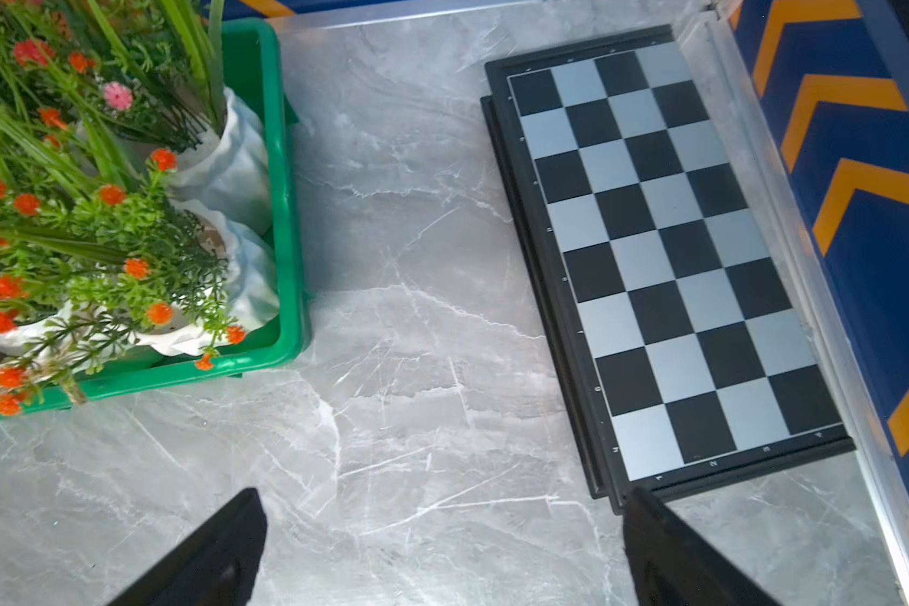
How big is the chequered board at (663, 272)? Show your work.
True span ≈ 29.3 cm
Endpoints: (579, 53), (735, 456)
Apparent span = √((735 - 579)² + (456 - 53)²) = 432 px
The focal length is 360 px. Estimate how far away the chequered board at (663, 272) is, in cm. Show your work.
Distance = focal length × true span / apparent span = 360 × 29.3 / 432 = 24.4 cm
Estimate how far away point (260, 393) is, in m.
0.28
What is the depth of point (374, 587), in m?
0.25
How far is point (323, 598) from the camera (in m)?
0.25
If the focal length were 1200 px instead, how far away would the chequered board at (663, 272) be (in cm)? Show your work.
Distance = focal length × true span / apparent span = 1200 × 29.3 / 432 = 81.4 cm
